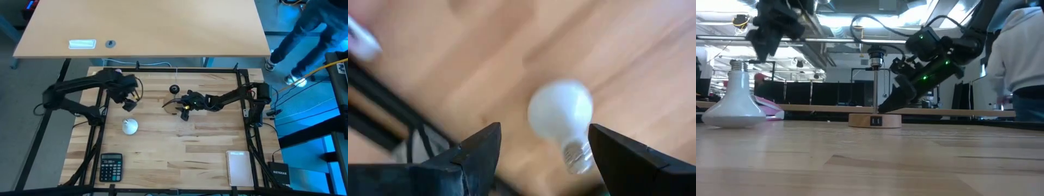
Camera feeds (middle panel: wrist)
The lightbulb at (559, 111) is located 144 millimeters from the end effector's fingertips.
